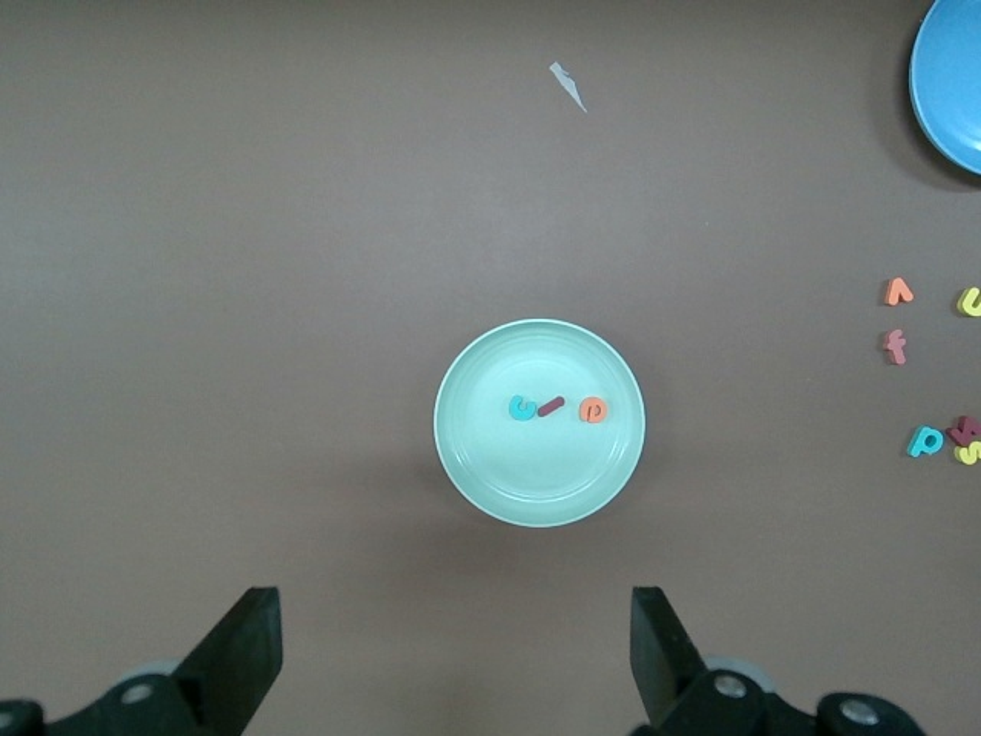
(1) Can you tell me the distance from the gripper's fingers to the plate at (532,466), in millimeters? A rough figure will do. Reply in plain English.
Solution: Estimated at 418 millimetres.
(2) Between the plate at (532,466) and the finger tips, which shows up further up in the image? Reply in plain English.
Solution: The plate at (532,466) is further up in the image.
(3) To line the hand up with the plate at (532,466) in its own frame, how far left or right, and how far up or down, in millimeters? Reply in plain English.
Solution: The gripper should go 46 millimetres right and 64 millimetres down.
